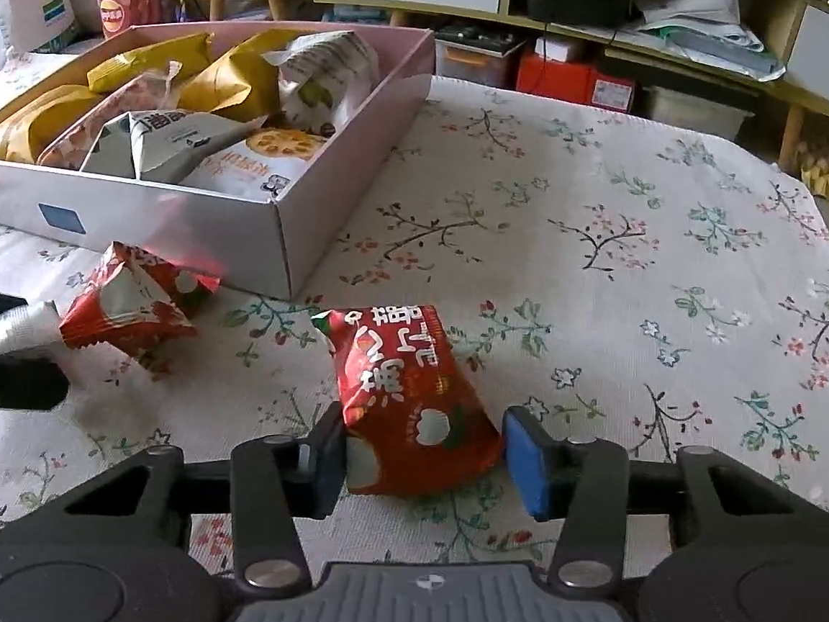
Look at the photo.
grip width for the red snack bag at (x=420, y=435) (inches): 1.3
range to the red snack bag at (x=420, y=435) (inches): 4.9
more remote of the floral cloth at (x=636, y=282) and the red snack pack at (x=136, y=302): floral cloth
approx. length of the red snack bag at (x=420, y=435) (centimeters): 5.0
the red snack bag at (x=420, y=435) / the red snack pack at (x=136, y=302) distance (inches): 4.0
